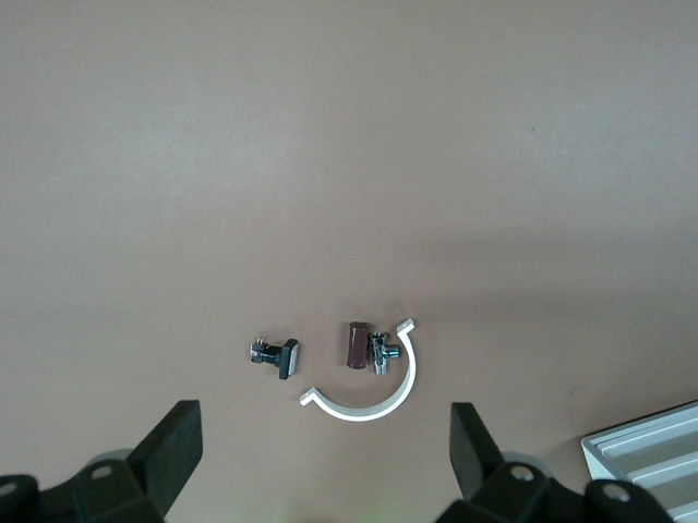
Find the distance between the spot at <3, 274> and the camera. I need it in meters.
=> 0.589
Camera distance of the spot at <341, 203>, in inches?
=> 22.6
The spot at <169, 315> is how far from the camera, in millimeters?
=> 602
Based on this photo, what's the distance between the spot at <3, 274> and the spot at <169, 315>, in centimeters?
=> 23.7
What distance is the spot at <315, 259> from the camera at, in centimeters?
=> 58.8
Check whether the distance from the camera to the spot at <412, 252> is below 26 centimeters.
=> no
